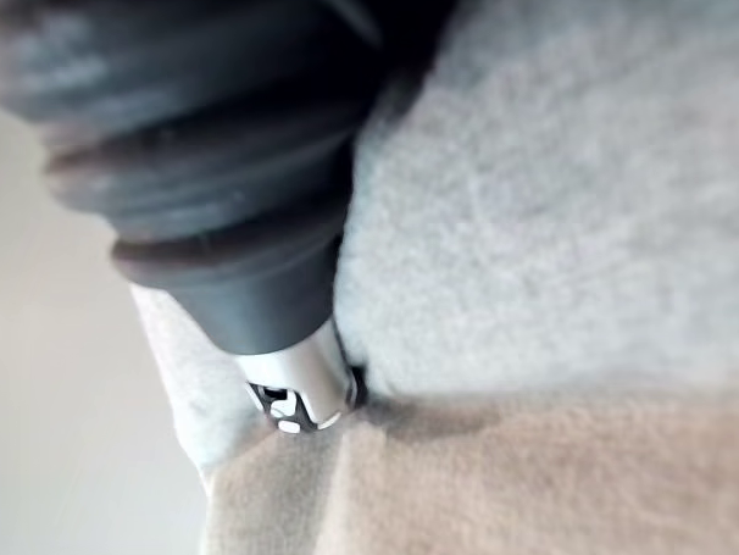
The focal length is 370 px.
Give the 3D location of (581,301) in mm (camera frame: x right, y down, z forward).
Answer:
(32, 4, 58)

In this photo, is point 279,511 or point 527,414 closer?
point 527,414

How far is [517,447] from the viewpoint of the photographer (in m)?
0.063

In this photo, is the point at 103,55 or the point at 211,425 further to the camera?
the point at 211,425

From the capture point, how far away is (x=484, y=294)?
64 mm

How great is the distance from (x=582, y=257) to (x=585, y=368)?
17 millimetres

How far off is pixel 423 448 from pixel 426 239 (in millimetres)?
43

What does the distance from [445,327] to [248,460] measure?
67mm

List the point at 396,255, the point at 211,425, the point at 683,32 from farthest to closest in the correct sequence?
1. the point at 211,425
2. the point at 396,255
3. the point at 683,32

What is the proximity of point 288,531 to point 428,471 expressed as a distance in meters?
0.041

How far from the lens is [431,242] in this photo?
66mm

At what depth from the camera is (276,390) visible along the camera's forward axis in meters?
0.085

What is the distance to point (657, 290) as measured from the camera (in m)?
0.054

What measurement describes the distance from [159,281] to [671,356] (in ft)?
0.277

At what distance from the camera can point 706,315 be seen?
0.175ft

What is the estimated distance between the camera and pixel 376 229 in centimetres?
6.9

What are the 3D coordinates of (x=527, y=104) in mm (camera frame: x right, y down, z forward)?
(23, -25, 56)

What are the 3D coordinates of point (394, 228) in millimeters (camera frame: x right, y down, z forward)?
(4, -9, 68)

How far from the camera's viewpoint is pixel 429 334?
0.239 feet

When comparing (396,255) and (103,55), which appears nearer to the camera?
(103,55)

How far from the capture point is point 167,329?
0.266 feet

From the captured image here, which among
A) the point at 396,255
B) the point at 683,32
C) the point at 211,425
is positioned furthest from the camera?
the point at 211,425

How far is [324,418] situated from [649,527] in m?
0.060
